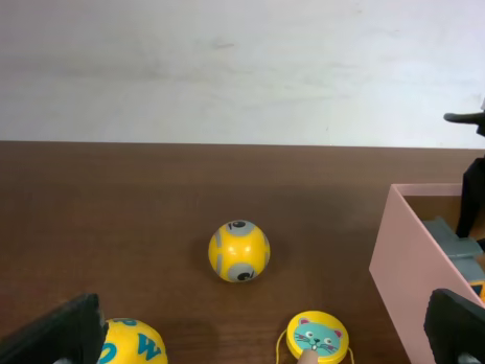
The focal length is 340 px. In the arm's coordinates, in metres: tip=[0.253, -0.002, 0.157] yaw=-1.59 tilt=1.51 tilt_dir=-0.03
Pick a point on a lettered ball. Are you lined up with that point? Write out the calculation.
Lettered ball: at (238, 252)
Spot straight below the gripper: below the picture
Offset right in the picture: about -0.021 m
Offset up in the picture: about 0.171 m
Picture right, in the arm's axes = (cos(yaw), sin(yaw)) = (cos(-1.59), sin(-1.59)) = (-0.019, -1.000)
Picture up, in the arm's axes = (-sin(yaw), cos(yaw)) = (1.000, -0.019)
Move = offset right * picture right + offset up * picture up = -0.021 * (-0.019, -1.000) + 0.171 * (1.000, -0.019) = (0.171, 0.018) m
New position = tip + move = (0.253, -0.002) + (0.171, 0.018) = (0.424, 0.016) m
Distance to move = sqrt(0.171^2 + 0.018^2) = 0.172 m
Lined up (within 0.02 m)? 0.172 >= 0.02, so no
